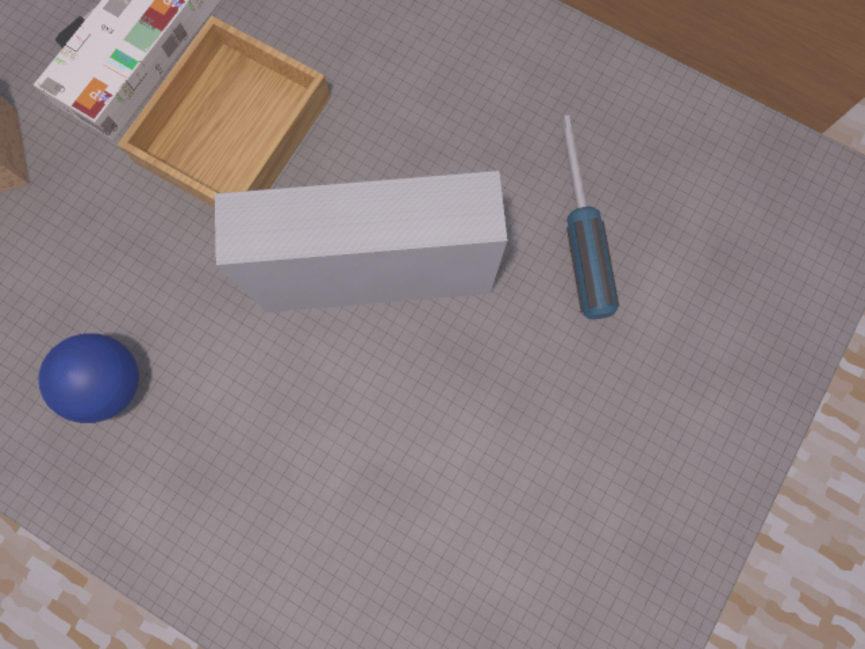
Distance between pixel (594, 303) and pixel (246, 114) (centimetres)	28.1
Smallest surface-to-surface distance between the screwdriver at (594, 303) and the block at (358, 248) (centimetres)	5.6
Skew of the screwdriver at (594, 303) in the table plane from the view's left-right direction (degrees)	83
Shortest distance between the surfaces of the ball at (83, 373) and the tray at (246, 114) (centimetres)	11.0
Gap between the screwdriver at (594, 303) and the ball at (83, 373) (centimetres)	29.1
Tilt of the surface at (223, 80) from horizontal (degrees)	0
